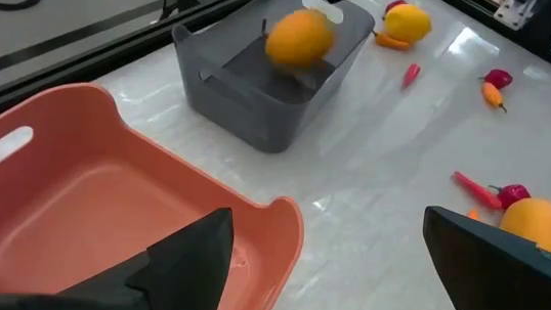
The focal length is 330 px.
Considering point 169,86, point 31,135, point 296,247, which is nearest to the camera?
point 296,247

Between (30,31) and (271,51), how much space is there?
5.678 ft

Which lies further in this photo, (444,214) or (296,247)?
(296,247)

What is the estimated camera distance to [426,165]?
1.192 ft

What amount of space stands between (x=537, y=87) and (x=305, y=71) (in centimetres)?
38.7

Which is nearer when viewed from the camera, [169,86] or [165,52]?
[169,86]

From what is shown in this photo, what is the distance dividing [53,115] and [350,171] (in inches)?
10.13

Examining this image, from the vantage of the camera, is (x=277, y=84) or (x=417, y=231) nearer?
(x=417, y=231)

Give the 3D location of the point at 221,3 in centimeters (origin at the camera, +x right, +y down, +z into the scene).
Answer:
(-7.0, -19.9, 44.9)

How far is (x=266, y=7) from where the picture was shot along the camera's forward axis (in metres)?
0.42

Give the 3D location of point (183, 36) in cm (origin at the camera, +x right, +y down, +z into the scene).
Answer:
(-8.3, -10.8, 31.2)

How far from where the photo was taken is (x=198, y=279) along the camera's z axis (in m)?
0.08

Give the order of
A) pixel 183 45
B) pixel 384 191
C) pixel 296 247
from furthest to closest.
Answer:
pixel 384 191 → pixel 183 45 → pixel 296 247

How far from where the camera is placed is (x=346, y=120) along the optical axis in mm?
383

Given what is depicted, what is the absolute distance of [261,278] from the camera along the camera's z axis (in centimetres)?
25.2

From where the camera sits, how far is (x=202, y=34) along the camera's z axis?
1.111 ft

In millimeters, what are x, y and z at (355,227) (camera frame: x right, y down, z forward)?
(75, 68, 302)

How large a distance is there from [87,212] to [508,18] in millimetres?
712

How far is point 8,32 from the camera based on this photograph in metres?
1.59

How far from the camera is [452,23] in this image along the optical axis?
573 mm

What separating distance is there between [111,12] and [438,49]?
1791 millimetres

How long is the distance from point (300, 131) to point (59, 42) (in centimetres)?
169.0

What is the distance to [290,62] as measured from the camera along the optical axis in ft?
1.25
